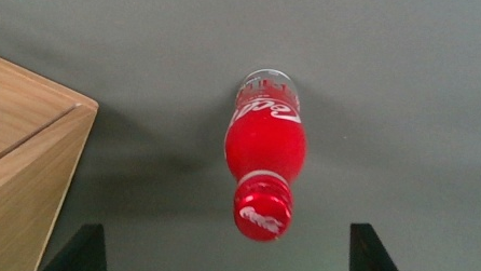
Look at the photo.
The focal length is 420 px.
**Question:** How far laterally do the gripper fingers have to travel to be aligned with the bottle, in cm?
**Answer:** 1.9 cm to the right

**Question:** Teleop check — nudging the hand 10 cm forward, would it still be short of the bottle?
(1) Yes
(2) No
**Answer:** (2)

